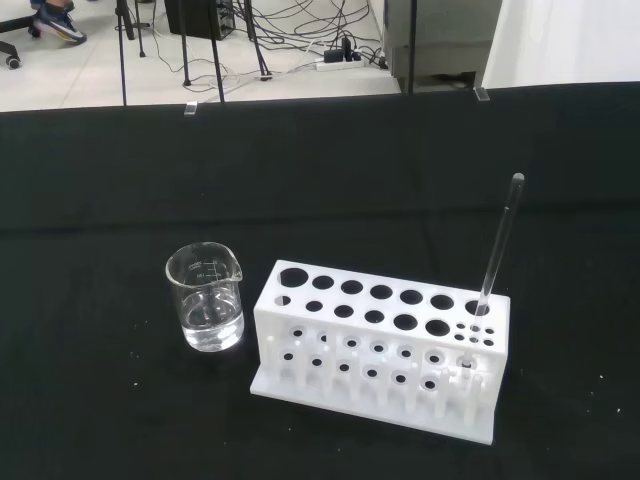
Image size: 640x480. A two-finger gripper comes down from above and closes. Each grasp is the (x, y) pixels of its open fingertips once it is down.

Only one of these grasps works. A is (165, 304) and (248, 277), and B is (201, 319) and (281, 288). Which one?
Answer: A

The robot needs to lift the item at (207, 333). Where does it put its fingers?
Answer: [[160, 293], [249, 273]]

